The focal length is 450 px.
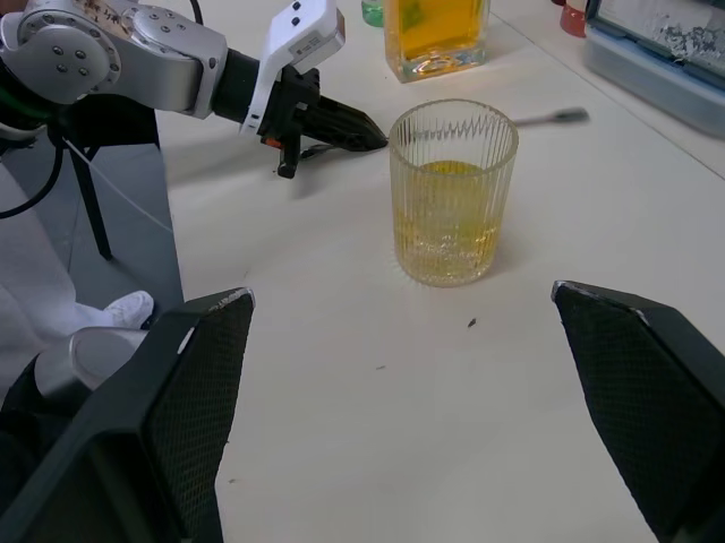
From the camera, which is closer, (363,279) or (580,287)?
(580,287)

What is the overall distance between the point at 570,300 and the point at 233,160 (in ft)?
1.08

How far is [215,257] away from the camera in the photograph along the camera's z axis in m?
0.31

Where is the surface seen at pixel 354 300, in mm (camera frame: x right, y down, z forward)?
(-6, 19, 282)

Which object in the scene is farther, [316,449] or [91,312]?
[91,312]

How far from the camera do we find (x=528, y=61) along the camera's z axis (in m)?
0.44

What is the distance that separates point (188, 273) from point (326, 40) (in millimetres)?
180

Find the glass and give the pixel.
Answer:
[452,192]

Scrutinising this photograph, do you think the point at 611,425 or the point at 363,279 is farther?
the point at 363,279

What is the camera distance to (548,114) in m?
0.38

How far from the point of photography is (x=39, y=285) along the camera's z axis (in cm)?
88.5

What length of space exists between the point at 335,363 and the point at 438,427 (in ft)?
0.22

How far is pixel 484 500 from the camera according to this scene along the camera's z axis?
20.8 centimetres

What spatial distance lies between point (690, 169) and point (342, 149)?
0.27 metres

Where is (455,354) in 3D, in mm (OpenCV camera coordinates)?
(53, 48, 255)

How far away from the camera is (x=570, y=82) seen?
16.23 inches

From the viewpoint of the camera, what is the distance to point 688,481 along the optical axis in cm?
6.3

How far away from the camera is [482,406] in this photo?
0.23 metres
